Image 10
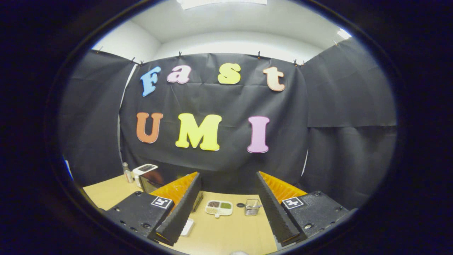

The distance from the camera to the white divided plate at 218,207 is 51.9 cm.
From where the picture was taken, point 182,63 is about 87.5 cm away.
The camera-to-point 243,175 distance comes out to 79.1 cm.
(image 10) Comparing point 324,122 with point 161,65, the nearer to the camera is point 324,122.
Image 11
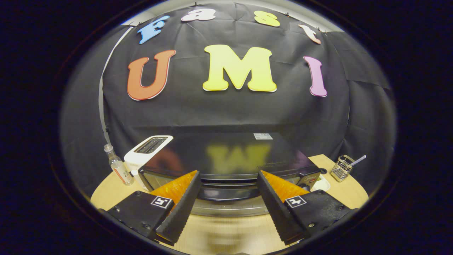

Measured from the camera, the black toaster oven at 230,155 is 21.1 cm away.
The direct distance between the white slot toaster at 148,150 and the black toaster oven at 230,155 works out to 25.2 cm.
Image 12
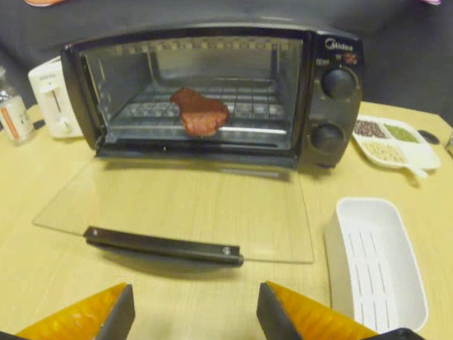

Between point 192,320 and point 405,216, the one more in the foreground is point 192,320.
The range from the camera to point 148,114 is 38.1 cm.
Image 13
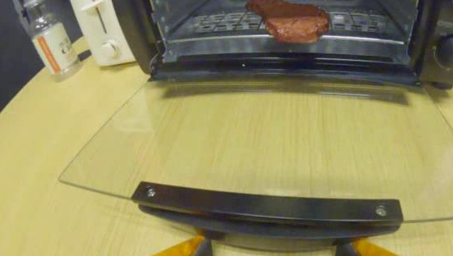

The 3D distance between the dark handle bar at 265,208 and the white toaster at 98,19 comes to 34.3 cm.
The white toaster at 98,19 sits 30.0 cm from the camera.
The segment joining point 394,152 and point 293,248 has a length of 11.4 cm.
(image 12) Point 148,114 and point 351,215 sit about 31.5 cm from each other.
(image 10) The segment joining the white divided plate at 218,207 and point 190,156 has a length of 49.1 cm.
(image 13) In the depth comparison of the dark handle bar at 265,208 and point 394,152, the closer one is the dark handle bar at 265,208.
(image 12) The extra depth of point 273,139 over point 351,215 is 8.6 cm.
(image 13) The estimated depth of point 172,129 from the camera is 24.0 cm.
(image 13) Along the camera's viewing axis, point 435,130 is 17.6 cm out.
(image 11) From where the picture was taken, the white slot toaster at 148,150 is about 27.1 cm away.
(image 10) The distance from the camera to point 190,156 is 82.6 cm.
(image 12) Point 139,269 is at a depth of 21.8 cm.
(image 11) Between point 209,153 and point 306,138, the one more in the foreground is point 209,153.
